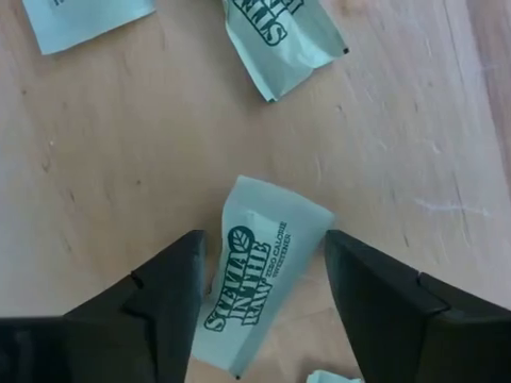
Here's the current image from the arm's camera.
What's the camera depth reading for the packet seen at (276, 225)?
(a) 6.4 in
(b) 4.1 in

b

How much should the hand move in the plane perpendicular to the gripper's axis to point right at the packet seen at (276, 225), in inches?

right: 0.0 in; up: 0.3 in

